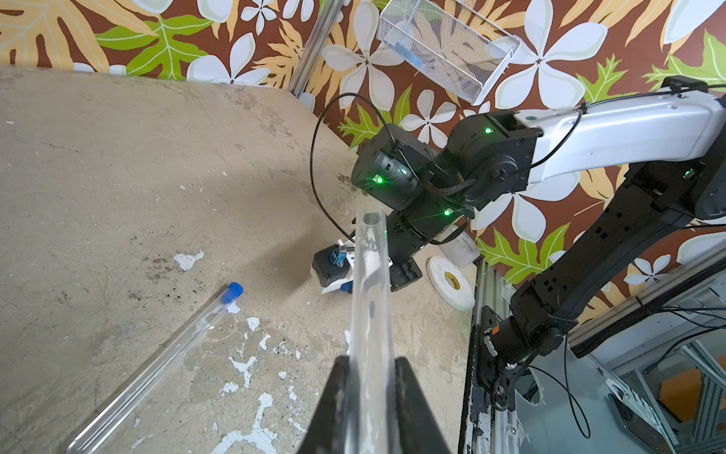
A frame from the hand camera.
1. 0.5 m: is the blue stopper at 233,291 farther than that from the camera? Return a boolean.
false
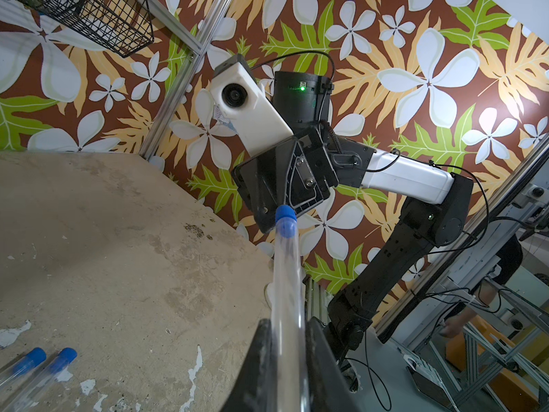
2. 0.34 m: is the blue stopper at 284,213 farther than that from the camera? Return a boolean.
false
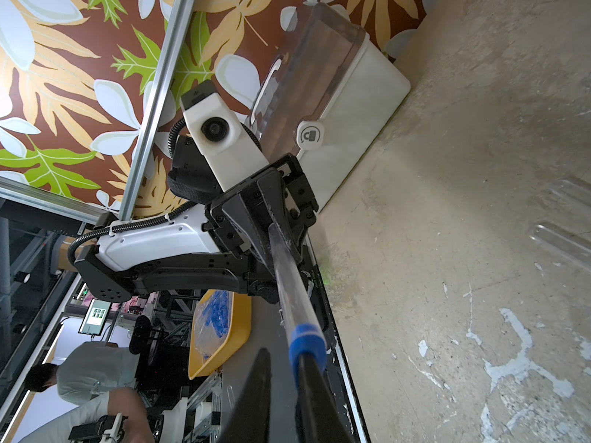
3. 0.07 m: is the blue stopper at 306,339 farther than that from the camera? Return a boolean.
true
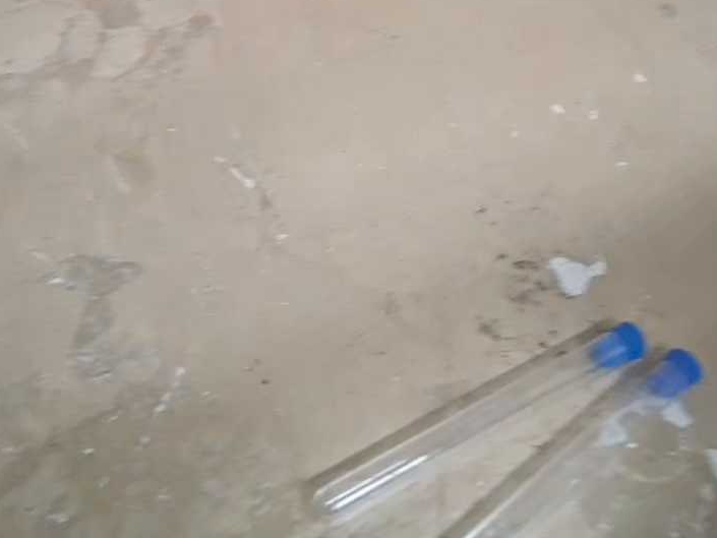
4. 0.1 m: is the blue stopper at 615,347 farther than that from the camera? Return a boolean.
true
